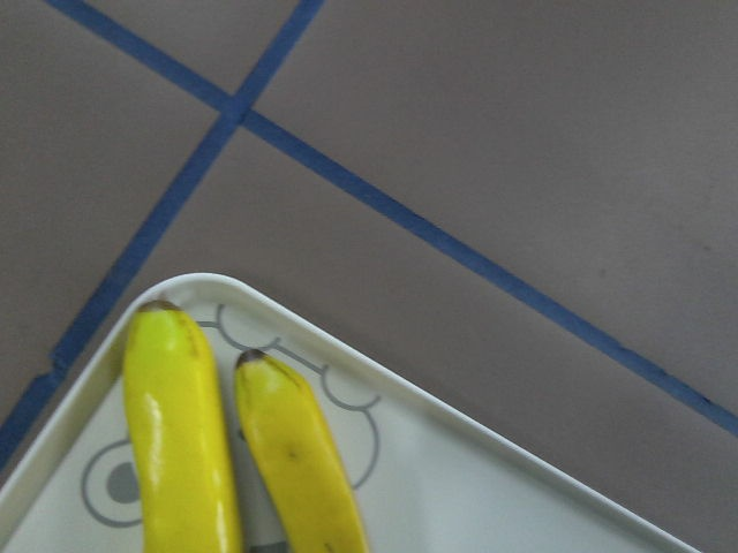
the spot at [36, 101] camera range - 9.1 inches.
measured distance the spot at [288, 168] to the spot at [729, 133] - 10.5 inches.
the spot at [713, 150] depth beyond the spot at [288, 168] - 2.5 inches.
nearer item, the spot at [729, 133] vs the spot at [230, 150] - The spot at [230, 150].
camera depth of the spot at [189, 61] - 9.7 inches.
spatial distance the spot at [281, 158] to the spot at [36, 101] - 4.2 inches.
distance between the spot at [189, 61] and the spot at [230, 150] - 1.8 inches.
